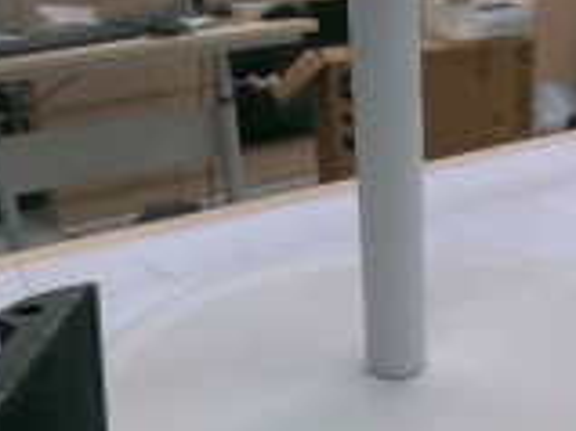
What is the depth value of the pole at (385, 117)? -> 0.22 meters
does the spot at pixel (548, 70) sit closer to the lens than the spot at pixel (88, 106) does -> no
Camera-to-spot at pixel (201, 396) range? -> 0.24 meters
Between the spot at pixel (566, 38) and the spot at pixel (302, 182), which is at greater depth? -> the spot at pixel (566, 38)
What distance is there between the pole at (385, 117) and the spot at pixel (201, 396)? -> 0.10 meters
